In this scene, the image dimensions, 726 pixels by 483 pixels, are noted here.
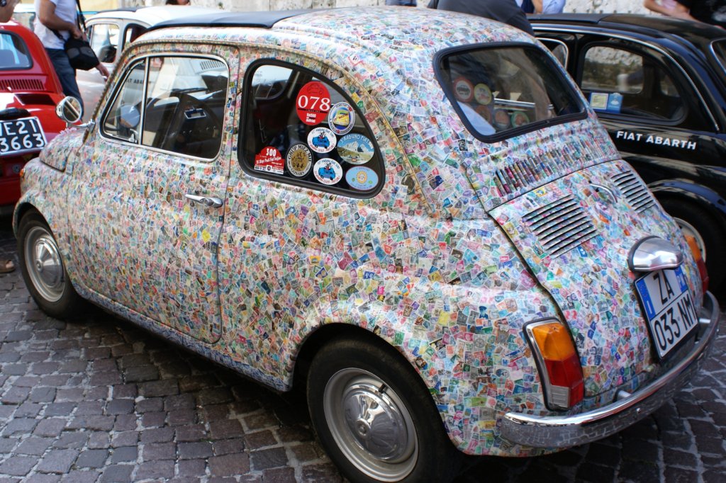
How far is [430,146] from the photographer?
2.56m

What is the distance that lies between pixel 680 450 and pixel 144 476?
236 centimetres

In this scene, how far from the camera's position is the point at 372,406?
271 centimetres

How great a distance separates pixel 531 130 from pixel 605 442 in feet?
4.77

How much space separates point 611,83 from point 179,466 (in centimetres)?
385

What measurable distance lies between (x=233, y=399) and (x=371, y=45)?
1.96 metres

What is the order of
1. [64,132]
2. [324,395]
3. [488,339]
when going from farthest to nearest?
[64,132] → [324,395] → [488,339]

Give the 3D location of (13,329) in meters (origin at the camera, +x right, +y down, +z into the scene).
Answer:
(-2.24, 0.57, 4.55)

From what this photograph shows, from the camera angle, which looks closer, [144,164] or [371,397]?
[371,397]

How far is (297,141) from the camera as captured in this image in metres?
2.90

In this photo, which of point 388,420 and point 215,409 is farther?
point 215,409

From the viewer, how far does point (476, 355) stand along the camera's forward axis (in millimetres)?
2355

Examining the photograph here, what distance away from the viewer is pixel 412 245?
253 cm

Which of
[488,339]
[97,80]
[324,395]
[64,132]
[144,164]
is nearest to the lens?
[488,339]

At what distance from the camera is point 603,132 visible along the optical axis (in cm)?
333

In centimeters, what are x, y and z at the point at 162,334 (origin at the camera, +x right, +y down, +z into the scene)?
(-101, 47, 358)

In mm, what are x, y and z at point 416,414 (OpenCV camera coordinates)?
(191, 618, 2521)

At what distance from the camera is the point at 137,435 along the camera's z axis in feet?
11.1

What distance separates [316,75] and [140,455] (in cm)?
188

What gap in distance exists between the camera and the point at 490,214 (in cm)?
250

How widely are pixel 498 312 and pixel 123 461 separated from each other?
190cm

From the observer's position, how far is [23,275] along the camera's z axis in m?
4.77
